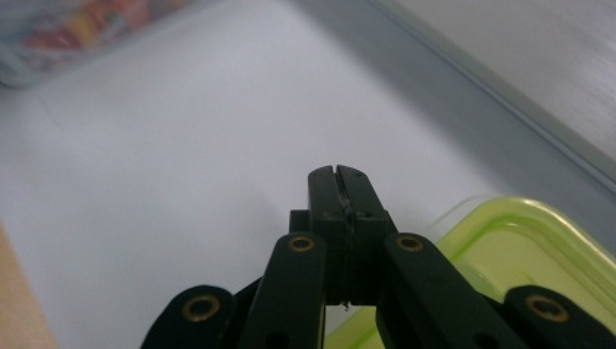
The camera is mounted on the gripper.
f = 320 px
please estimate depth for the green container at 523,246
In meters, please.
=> approximately 0.156 meters
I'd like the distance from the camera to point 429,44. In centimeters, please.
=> approximately 20.3 centimeters
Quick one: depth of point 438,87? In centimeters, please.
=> approximately 19.7 centimeters
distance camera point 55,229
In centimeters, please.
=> approximately 16.1 centimeters
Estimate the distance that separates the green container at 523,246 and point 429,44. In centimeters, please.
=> approximately 13.2 centimeters
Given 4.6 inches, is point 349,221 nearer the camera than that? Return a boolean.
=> true
